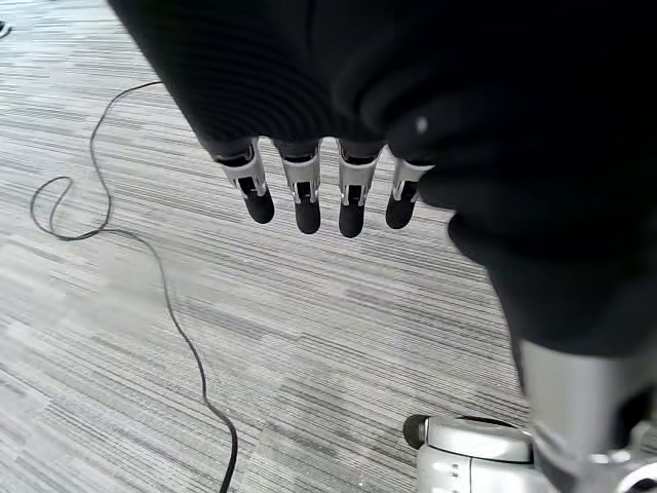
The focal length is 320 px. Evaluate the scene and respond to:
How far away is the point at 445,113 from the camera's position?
51mm

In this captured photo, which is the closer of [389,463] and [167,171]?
[389,463]

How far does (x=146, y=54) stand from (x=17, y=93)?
1.884 metres

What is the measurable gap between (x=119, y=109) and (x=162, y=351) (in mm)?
892

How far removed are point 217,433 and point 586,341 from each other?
694mm

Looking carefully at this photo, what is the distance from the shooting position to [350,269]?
71.1 cm

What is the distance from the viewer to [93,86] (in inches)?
46.68

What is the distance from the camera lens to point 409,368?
2.010 ft

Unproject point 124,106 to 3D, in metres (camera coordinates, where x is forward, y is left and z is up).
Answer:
(1.102, 0.719, 0.544)

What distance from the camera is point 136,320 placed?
75.5cm

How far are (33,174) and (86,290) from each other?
549 millimetres

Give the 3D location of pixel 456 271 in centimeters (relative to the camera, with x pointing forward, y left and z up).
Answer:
(66.7, -25.0, -1.3)

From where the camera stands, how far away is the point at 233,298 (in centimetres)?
73.9

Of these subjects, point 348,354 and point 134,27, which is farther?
point 348,354

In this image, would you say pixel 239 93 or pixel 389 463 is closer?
pixel 239 93

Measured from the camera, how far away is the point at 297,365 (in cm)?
65.8

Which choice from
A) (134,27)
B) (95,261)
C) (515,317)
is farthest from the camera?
(95,261)

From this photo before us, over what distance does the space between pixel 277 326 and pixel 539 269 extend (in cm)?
66.4

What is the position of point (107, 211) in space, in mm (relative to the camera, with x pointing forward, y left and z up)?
(909, 642, 153)

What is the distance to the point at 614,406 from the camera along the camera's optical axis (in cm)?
7.9

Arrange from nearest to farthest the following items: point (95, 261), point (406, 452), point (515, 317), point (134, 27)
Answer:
1. point (134, 27)
2. point (515, 317)
3. point (406, 452)
4. point (95, 261)

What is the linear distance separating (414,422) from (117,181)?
3.335ft

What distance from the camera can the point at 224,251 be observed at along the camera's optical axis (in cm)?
79.0
